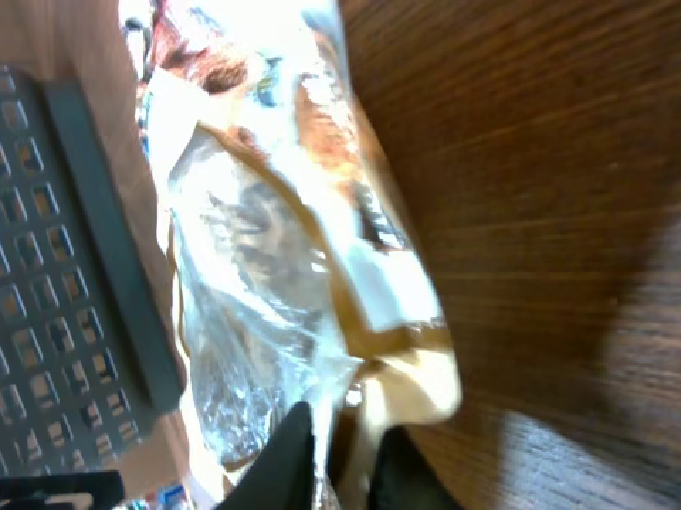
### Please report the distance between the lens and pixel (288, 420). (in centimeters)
8.1

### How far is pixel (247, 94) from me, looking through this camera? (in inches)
3.8

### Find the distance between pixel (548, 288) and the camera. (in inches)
2.9

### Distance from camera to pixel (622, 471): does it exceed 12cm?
no

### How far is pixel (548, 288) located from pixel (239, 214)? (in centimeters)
6.6

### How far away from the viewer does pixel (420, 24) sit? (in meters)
0.079

